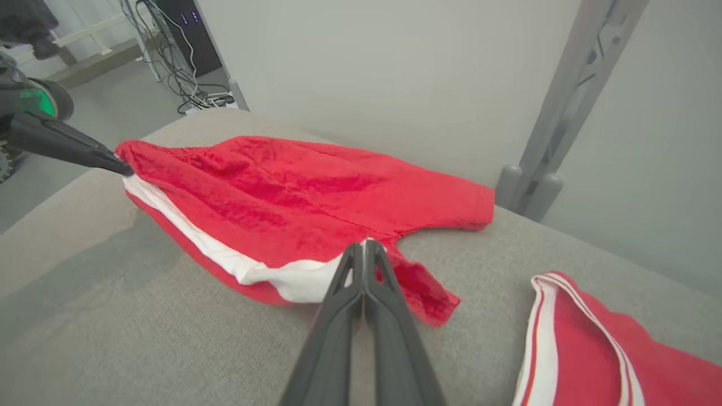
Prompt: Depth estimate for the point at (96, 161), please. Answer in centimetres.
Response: Close to 22.4 cm.

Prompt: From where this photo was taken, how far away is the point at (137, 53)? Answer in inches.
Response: Its depth is about 65.5 in.

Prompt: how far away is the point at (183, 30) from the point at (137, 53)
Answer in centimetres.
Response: My estimate is 70.0 cm.

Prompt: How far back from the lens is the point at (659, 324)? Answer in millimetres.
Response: 244 mm, roughly.

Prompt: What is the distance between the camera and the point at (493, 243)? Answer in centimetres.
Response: The point at (493, 243) sits about 31.9 cm away.

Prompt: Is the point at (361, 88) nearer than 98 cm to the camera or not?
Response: yep

